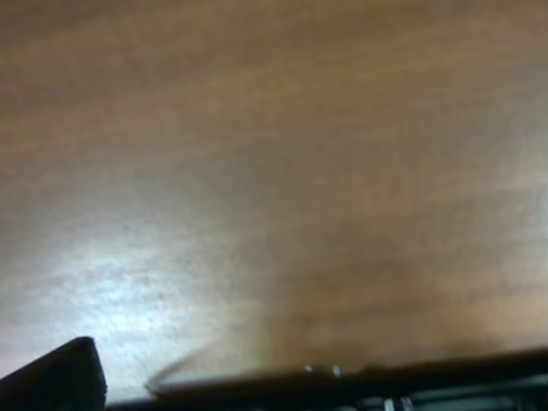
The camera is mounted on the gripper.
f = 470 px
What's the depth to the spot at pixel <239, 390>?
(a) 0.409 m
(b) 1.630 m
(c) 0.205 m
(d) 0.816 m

a

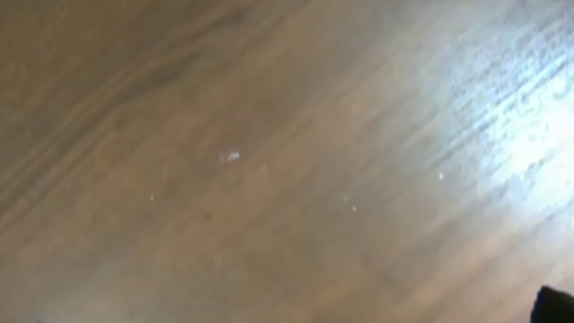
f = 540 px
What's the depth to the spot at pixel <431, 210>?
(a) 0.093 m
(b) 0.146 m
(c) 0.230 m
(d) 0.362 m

d

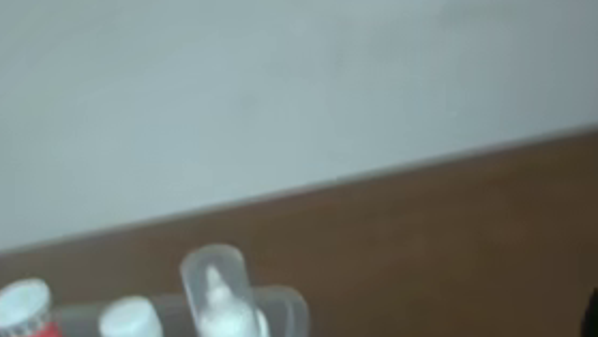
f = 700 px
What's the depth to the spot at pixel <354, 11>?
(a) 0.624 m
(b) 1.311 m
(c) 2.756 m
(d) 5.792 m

a

